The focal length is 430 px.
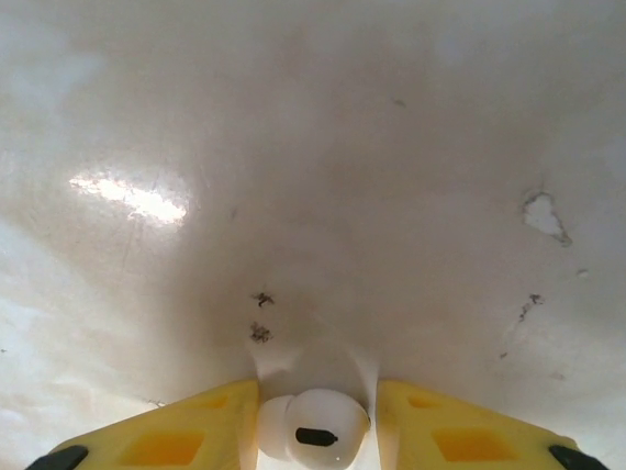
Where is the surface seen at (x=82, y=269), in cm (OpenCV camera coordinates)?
(-4.3, 0.6, 8.0)

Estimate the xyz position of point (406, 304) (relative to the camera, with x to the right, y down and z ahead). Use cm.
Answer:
(1.8, 1.3, 8.1)

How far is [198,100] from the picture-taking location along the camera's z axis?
66 millimetres

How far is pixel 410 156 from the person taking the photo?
0.068 metres

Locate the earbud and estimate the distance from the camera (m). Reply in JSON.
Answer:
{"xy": [313, 433], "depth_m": 0.085}

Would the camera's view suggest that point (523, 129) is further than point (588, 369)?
No

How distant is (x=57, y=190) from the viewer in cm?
7.3

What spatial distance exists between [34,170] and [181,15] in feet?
0.118

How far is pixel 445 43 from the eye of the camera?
0.200 feet

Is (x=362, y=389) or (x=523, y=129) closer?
(x=523, y=129)

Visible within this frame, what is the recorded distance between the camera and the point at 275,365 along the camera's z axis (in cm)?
8.8

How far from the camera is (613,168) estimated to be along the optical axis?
68mm

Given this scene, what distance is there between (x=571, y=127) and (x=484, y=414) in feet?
0.160

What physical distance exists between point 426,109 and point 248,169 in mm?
29

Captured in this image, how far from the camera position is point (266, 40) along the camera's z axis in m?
0.062

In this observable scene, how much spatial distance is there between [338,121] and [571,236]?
0.147 feet

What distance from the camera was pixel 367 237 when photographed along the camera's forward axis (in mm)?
75

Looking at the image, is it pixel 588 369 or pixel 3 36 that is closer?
pixel 3 36
